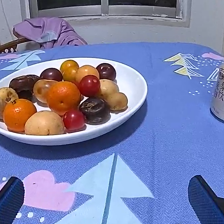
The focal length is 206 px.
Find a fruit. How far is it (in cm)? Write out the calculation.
Location: (56, 96)
Edge pixels: (47, 105), (79, 90)
Apparent size = √((79 - 47)² + (105 - 90)²) = 35 px
Actual size ≈ 4.8 cm
Distance from the camera = focal length · actual size / apparent size = 206 · 4.8 / 35 = 28.3 cm
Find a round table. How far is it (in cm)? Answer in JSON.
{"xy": [139, 159], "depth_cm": 22.9}
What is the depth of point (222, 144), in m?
0.24
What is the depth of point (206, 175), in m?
0.20
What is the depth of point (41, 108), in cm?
30.6
